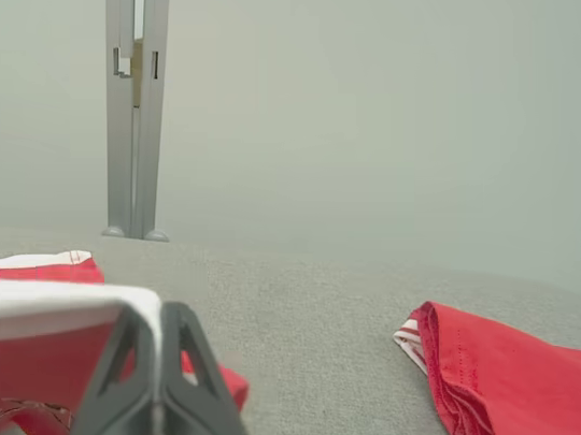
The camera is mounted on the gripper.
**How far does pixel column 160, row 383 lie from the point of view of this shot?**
79 mm

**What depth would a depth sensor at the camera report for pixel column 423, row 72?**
761 mm

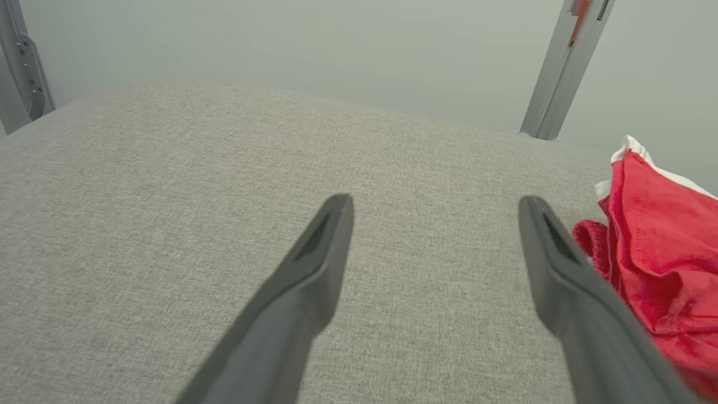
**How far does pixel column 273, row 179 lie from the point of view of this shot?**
330 mm

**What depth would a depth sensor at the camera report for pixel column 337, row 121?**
424 mm

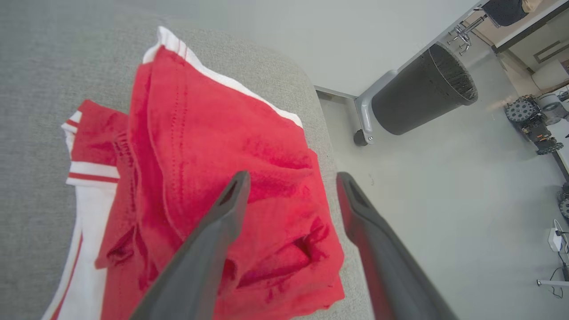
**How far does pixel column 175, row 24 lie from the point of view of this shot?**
251 mm

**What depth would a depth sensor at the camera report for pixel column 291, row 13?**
542 mm

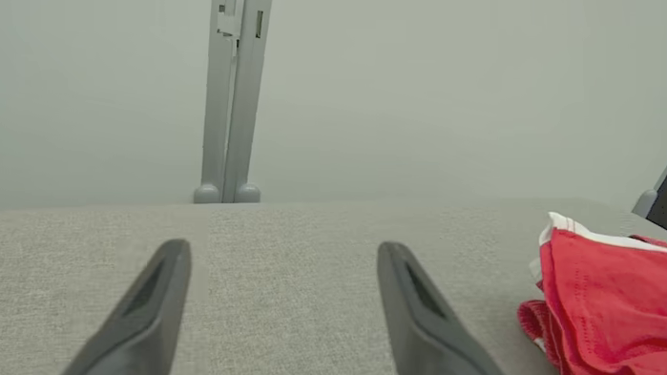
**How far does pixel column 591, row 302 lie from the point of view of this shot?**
299 mm

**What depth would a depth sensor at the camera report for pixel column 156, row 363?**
76 mm

